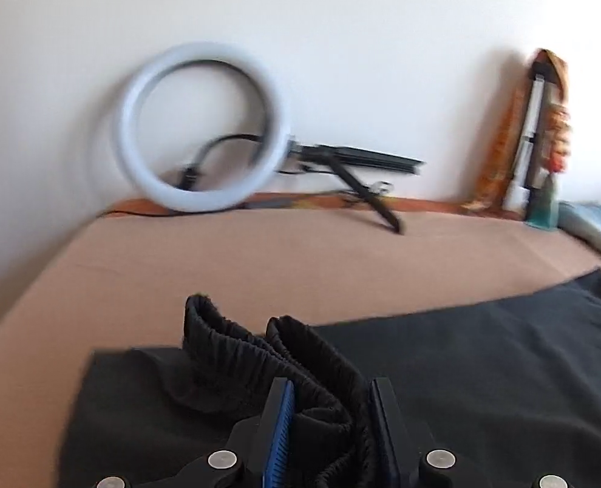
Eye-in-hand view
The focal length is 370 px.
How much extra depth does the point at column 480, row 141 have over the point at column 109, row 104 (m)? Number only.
0.100

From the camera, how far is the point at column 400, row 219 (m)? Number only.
0.464

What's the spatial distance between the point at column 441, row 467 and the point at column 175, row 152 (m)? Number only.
0.532

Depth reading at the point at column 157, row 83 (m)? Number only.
0.474

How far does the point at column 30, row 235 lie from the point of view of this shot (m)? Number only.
0.532

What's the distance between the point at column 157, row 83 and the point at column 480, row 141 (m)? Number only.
0.518

